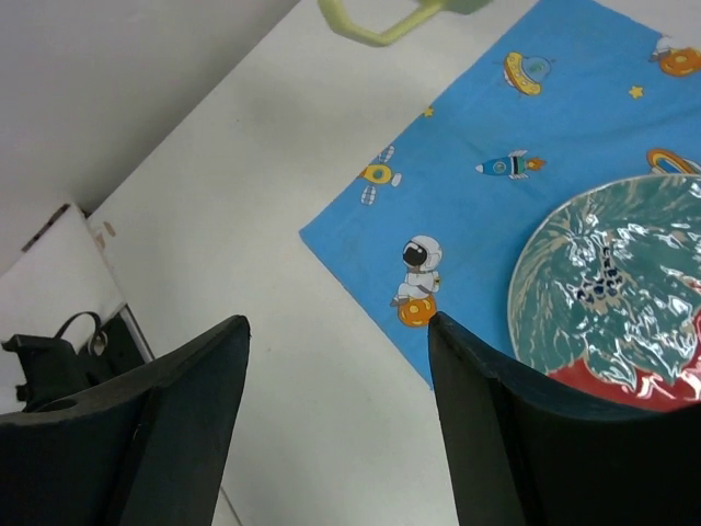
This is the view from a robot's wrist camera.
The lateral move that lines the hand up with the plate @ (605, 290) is 19.9 cm to the right.
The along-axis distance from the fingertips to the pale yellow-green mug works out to 14.3 cm.
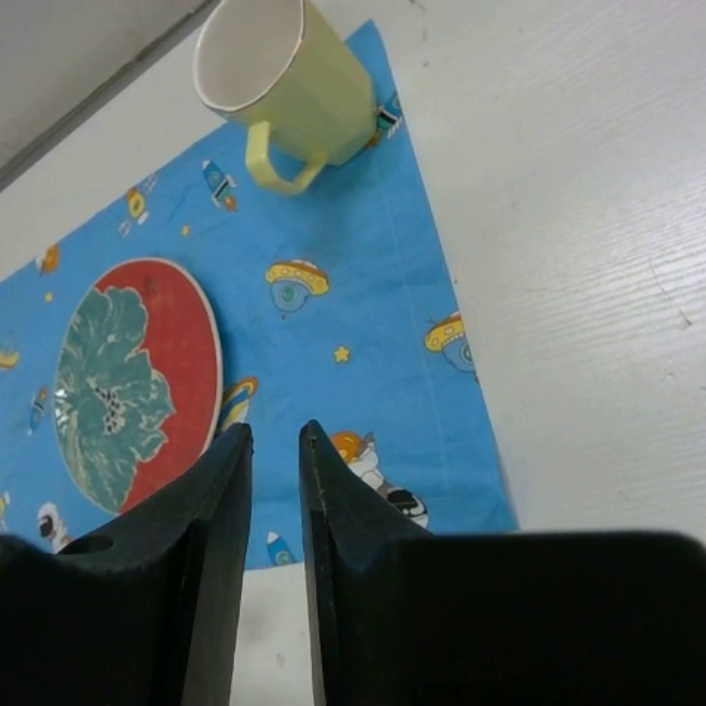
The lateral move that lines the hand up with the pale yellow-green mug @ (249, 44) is 2.2 cm to the left.
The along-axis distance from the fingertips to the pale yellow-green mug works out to 29.7 cm.
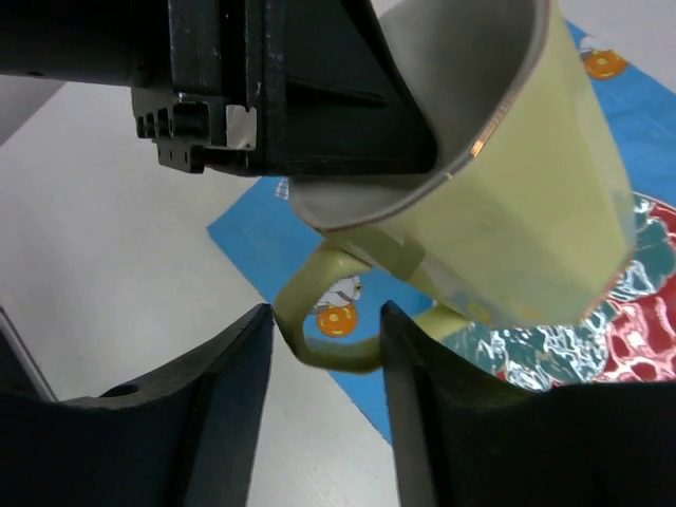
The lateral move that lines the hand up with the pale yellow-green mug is 5.0 cm to the right.
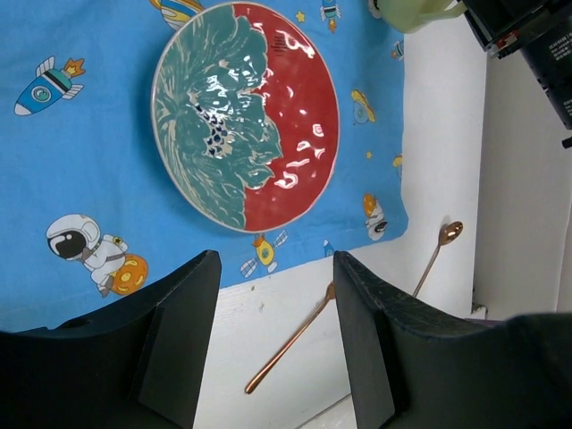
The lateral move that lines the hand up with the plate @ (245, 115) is 3.6 cm to the left.
